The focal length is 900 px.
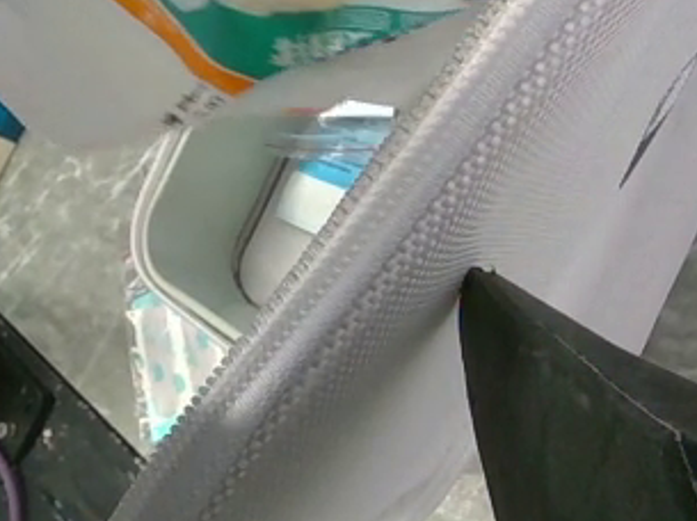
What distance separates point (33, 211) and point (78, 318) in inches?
4.18

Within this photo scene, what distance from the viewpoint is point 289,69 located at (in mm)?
134

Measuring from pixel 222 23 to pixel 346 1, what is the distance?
1.9cm

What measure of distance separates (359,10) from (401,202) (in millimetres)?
38

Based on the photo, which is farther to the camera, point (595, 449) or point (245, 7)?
point (245, 7)

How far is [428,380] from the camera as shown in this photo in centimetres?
15.6

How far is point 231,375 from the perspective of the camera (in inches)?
4.37

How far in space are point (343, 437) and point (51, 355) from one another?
0.499 m

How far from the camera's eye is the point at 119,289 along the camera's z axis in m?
0.569

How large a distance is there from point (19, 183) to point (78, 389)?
0.183 m

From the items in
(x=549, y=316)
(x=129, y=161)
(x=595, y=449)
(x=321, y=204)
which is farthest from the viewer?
(x=129, y=161)

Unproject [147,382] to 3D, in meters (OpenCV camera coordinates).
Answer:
(-0.120, 0.073, 0.534)

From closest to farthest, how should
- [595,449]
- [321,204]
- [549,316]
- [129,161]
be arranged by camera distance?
[595,449], [549,316], [321,204], [129,161]

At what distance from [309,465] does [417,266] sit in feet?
0.110

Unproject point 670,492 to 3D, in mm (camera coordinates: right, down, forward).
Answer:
(27, 19, 80)

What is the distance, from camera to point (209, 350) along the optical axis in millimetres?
512

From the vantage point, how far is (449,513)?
1.369ft

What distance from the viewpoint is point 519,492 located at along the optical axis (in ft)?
0.402

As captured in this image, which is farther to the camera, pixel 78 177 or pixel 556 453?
pixel 78 177

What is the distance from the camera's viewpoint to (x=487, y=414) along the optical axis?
13.7 centimetres

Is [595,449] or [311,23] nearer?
[595,449]

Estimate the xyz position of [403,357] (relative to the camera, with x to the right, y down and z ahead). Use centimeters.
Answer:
(0.8, 1.4, 13.8)

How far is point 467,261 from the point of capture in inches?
5.41
